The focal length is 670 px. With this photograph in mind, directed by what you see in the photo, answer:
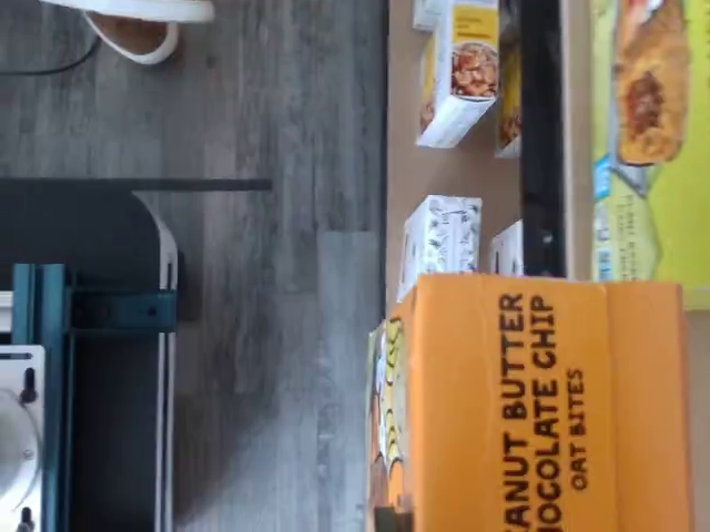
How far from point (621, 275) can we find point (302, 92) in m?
0.853

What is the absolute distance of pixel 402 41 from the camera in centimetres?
101.3

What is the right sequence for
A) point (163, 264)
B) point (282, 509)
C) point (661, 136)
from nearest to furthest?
point (661, 136)
point (163, 264)
point (282, 509)

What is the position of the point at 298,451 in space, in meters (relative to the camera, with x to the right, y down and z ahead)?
(-0.097, 0.258, 0.997)

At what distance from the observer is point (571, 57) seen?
0.332 m

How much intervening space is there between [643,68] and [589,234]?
0.077m

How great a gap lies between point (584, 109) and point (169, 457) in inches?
23.31

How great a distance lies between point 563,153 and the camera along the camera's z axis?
1.096ft

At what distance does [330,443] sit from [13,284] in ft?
1.752

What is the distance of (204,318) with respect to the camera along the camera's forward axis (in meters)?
1.008

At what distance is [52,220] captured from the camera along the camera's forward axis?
67.8 centimetres

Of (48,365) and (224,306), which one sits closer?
(48,365)

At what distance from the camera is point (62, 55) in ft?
3.423

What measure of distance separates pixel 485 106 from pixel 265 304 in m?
0.437

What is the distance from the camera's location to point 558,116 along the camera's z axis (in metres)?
0.345

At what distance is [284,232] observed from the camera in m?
1.034

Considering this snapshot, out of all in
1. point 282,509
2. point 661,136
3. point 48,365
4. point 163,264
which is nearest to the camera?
point 661,136

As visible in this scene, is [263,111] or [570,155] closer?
[570,155]

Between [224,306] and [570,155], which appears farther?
[224,306]

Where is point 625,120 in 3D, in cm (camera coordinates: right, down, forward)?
(11.2, -6.8, 29.0)

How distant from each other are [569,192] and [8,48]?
1016mm

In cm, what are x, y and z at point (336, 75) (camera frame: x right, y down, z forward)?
(-4.4, -32.3, 107.2)

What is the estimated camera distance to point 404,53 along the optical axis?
1011 mm
